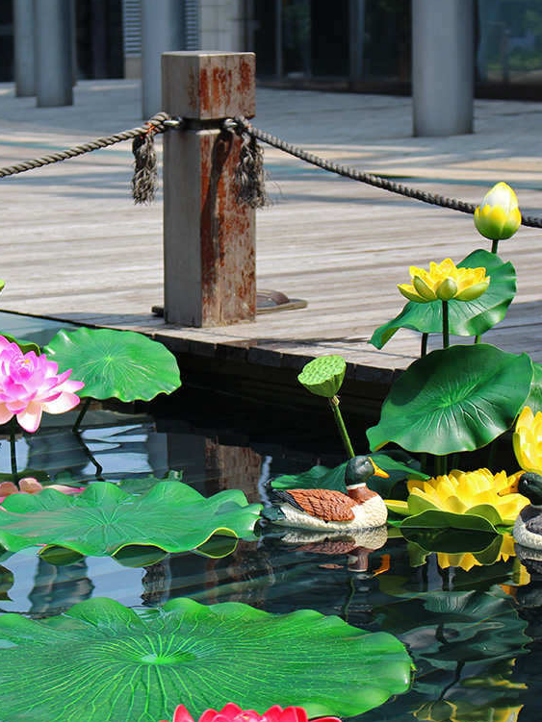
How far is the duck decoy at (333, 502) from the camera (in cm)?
544.5
